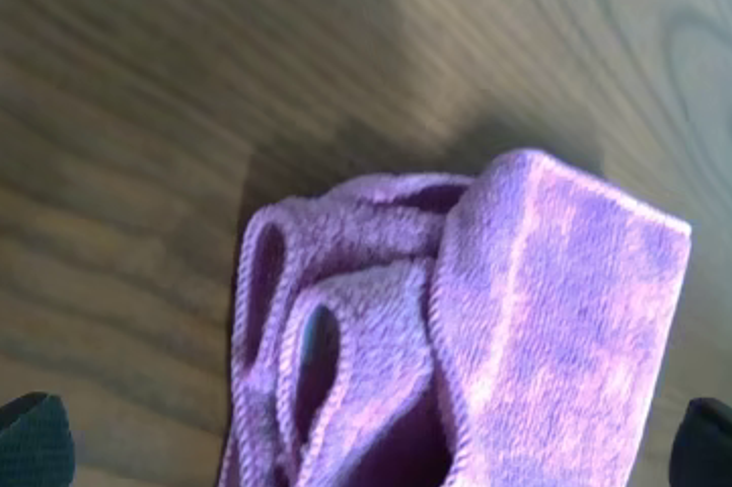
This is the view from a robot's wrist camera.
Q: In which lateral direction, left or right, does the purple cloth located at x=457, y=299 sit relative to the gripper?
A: right
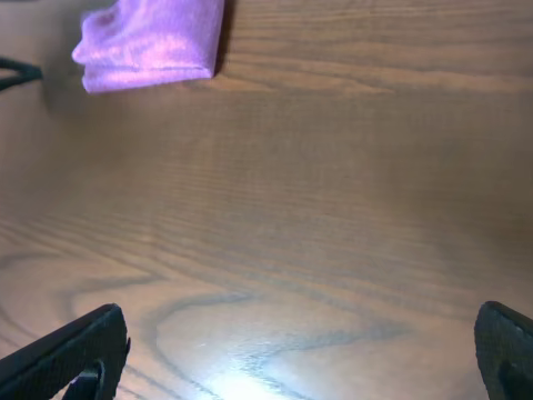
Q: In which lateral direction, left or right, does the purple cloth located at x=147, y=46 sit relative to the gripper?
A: left
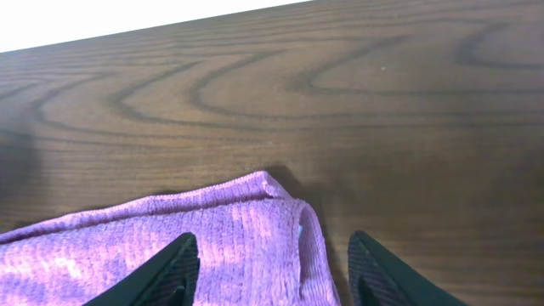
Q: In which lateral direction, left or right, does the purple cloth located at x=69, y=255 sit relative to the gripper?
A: left
